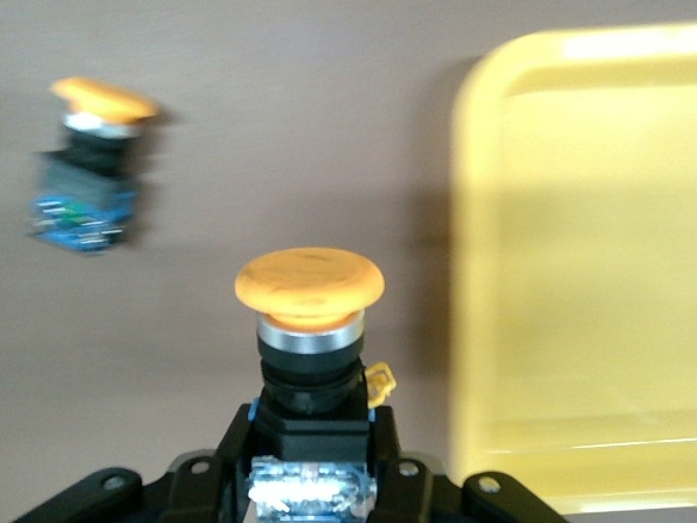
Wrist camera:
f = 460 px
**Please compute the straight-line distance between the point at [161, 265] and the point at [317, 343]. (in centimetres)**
My estimate is 16.9 centimetres.

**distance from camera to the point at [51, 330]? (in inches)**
I'd say 10.4 inches.

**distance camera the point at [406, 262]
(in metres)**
Somewhere near 0.259 metres.

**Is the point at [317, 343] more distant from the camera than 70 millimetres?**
yep

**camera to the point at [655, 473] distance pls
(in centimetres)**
That's 27.9 centimetres.

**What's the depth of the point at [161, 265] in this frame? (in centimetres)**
Approximately 25.7 centimetres.

